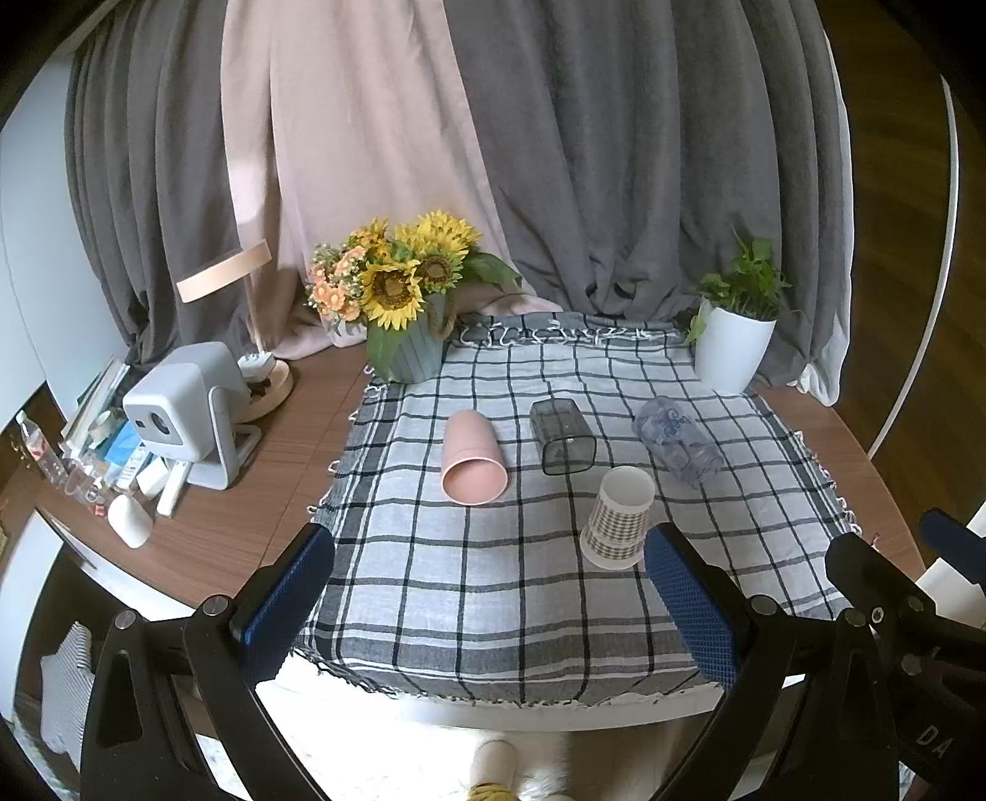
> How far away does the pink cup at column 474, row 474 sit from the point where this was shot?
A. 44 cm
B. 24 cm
A
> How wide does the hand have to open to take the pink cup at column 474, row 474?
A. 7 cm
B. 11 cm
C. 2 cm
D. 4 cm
A
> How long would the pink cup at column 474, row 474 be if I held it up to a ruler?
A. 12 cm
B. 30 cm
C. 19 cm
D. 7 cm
A
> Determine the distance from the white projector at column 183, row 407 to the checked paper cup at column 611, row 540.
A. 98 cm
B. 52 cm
B
